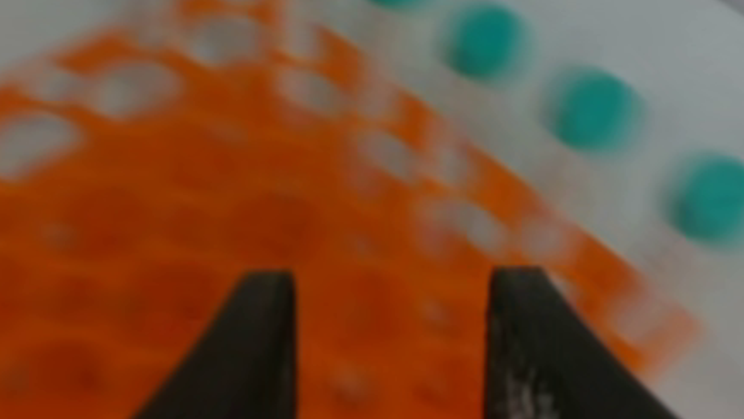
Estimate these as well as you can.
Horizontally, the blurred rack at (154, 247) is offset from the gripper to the left.
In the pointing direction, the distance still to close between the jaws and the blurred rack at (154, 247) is 7 inches.
